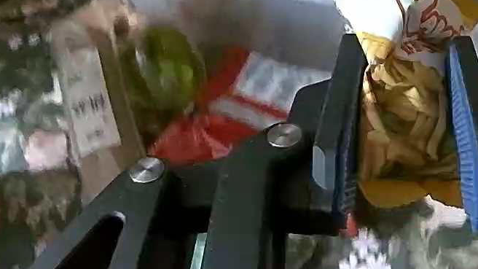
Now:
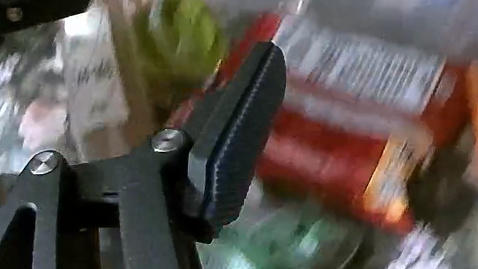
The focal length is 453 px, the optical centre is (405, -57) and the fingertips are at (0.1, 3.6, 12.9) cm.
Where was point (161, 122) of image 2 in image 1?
[149, 145]
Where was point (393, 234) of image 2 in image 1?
[344, 238]
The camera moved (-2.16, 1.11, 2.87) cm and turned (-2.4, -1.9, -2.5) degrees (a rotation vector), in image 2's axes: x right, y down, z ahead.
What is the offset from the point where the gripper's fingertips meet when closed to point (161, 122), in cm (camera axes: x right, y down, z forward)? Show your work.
Same point in image 1: (149, 145)
Lens distortion: too large to triangulate
Estimated depth ≈ 17.7 cm
Right of the camera ≈ -11.4 cm
Down from the camera ≈ 8.3 cm
From the fingertips = (right, down, depth) - fingertips = (-11.4, 8.3, 17.7) - (0.1, 3.6, 12.9) = (-11.5, 4.7, 4.8) cm
Would closing now pinch that exact spot? no
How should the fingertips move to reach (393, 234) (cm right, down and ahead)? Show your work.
Same point in image 1: (344, 238)
Lens distortion: too large to triangulate
Estimated depth ≈ 14.3 cm
Right of the camera ≈ -0.4 cm
Down from the camera ≈ 10.8 cm
From the fingertips = (right, down, depth) - fingertips = (-0.4, 10.8, 14.3) - (0.1, 3.6, 12.9) = (-0.5, 7.2, 1.4) cm
Would closing now pinch that exact spot? no
